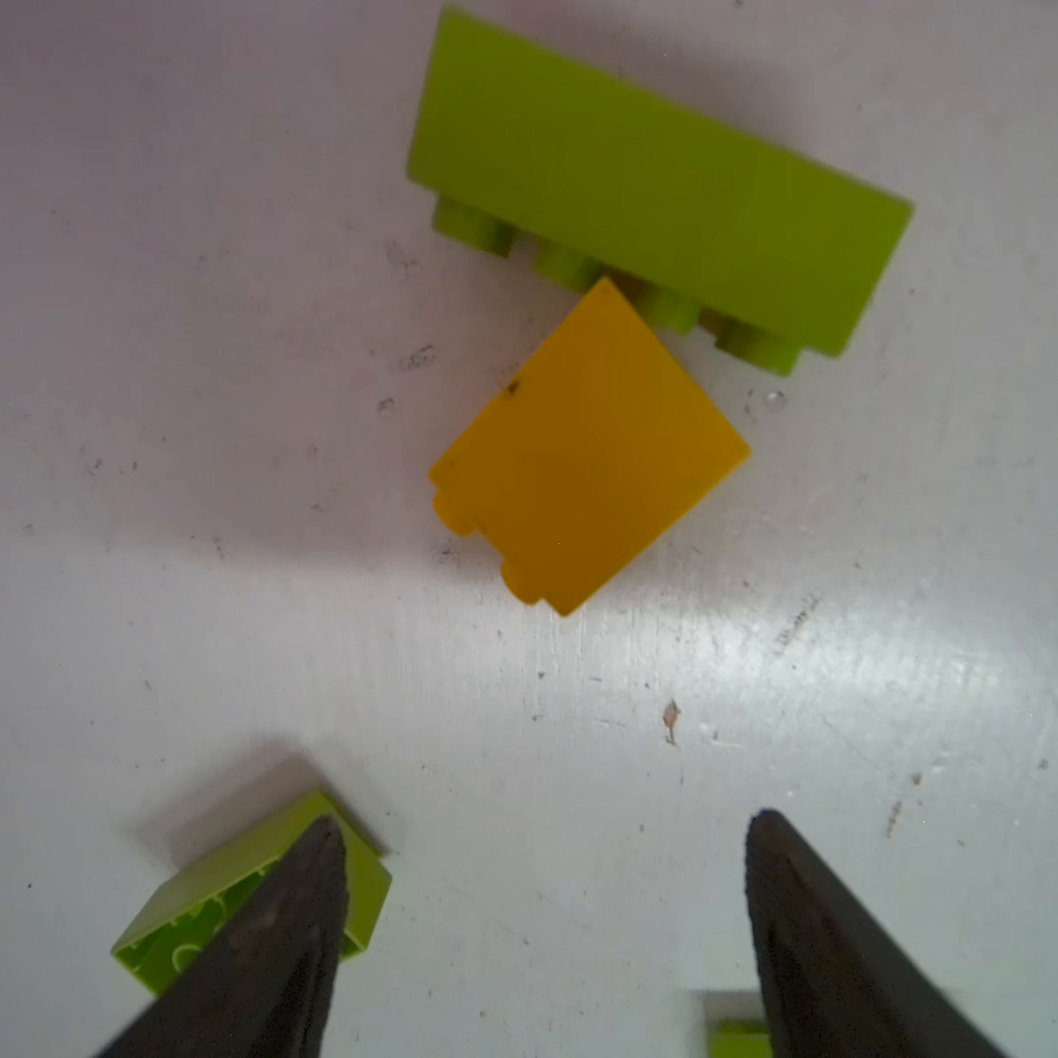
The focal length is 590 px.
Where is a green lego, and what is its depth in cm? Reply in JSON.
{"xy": [553, 152], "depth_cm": 7.7}
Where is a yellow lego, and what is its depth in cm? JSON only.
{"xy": [599, 446], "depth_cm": 8.9}
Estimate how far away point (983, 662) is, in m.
0.123
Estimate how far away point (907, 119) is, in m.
0.096
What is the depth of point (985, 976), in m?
0.149
